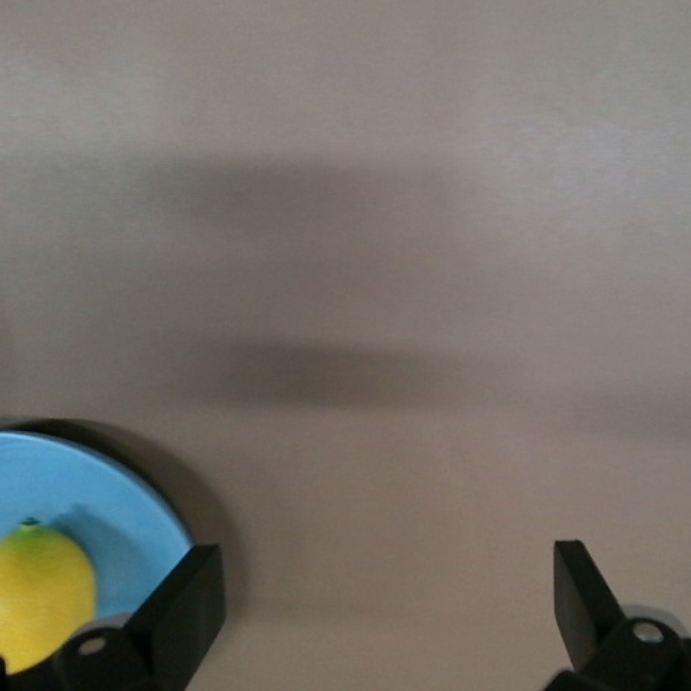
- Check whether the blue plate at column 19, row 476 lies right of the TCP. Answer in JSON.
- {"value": false}
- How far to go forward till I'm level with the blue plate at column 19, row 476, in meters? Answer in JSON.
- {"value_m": 0.158}
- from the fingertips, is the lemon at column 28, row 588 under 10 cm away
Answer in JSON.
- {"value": false}
